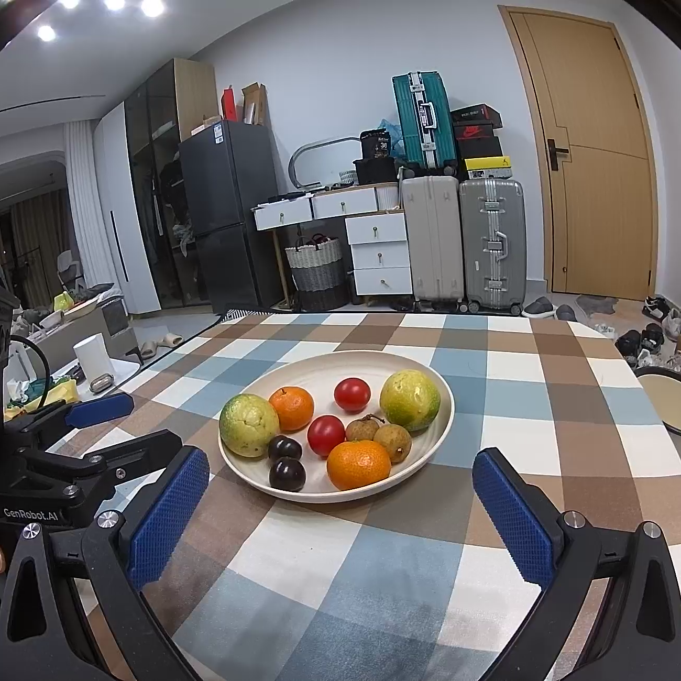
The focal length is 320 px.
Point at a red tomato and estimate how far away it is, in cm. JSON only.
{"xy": [327, 431], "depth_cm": 23.2}
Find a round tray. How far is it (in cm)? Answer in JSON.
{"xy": [318, 374], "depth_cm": 34.6}
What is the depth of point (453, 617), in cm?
11.6
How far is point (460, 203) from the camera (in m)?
1.55
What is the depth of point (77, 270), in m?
2.88
